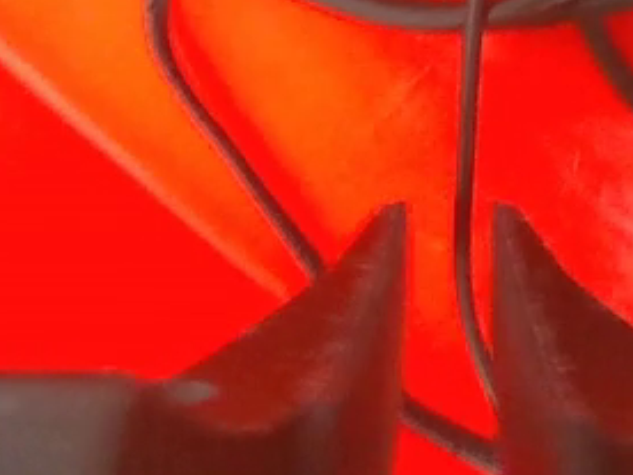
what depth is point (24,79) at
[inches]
Around 9.1 inches
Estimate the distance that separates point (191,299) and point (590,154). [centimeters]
Around 10.1 centimeters
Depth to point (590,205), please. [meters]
Around 0.171 meters
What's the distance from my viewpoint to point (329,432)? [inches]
Around 2.7 inches
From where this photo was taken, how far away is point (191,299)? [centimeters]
Around 21.9 centimeters
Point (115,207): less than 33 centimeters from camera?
Yes
